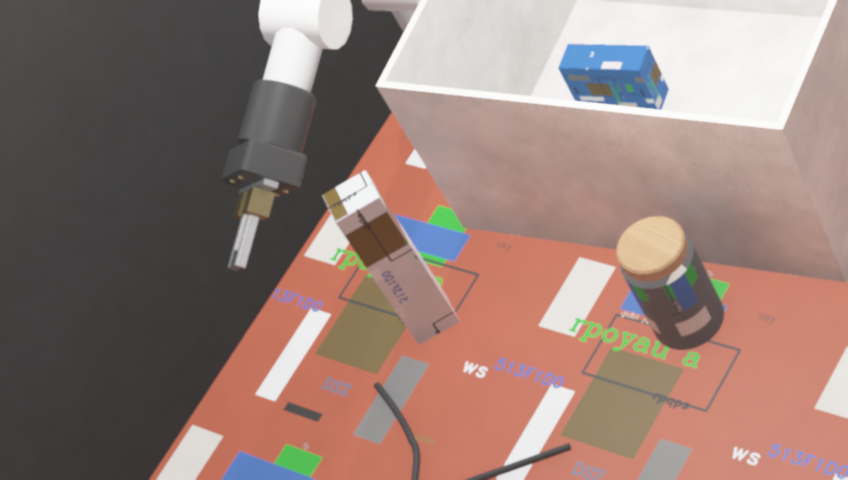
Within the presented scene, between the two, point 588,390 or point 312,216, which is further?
point 312,216

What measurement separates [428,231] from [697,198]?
33.9cm

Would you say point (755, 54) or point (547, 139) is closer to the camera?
point (547, 139)

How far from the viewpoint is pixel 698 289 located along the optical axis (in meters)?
1.948

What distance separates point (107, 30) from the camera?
2362 mm

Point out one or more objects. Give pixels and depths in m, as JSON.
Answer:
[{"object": "box", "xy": [390, 257], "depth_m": 2.032}]

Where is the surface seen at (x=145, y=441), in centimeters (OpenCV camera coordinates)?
(-31.8, 23.0, 255.5)

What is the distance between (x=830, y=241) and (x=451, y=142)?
361 millimetres

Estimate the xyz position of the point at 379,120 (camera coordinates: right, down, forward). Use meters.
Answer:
(-0.055, -0.148, 2.766)

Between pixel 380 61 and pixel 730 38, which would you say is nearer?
pixel 730 38

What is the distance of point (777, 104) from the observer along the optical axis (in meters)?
2.129

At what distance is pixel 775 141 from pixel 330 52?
0.926 m

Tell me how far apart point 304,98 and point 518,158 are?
0.203 meters

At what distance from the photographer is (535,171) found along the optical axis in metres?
2.043

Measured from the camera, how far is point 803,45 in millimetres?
2161

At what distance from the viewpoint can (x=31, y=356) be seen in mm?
2381

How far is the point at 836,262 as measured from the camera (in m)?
1.958

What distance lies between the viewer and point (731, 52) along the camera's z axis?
2191mm
